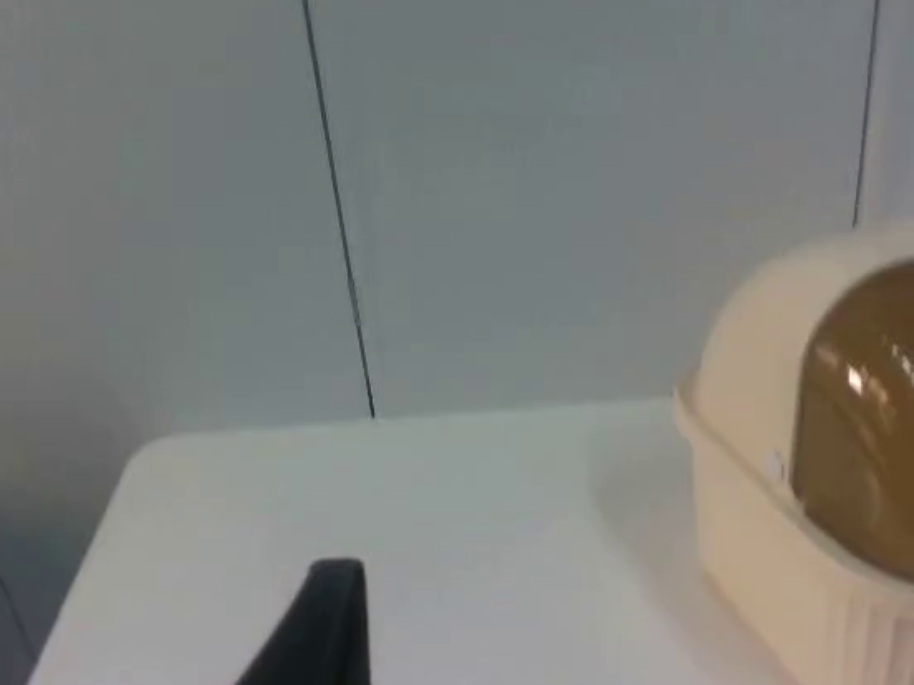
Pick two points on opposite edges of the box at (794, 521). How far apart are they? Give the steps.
Real size ~ 24.6 cm
Edges: (794, 250), (794, 679)
Size in the image = 679 - 250 = 429 px
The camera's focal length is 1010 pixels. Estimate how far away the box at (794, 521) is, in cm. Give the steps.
Distance = focal length * real size / size in the image = 1010 * 24.6 / 429 = 57.9 cm
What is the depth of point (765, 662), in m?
0.610
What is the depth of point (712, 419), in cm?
61.2
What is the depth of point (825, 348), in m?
0.505
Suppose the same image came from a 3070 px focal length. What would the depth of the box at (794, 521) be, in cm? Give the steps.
Distance = focal length * real size / size in the image = 3070 * 24.6 / 429 = 176.0 cm
